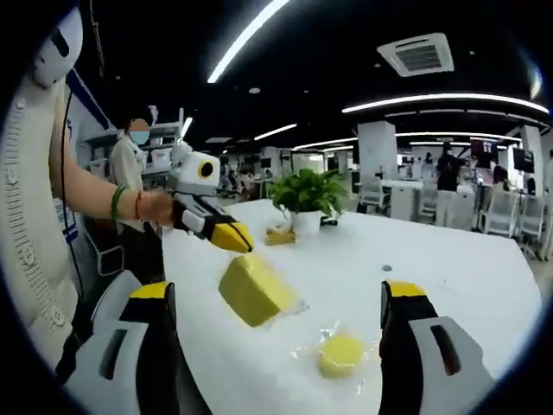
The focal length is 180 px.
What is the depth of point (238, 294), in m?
0.21
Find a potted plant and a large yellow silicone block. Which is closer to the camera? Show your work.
Potted plant: pixel (308, 194), depth ~ 77.9 cm
Large yellow silicone block: pixel (251, 285), depth ~ 20.2 cm
Comparison: 20.2 < 77.9
Answer: large yellow silicone block
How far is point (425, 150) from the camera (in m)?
4.23
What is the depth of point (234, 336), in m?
0.31
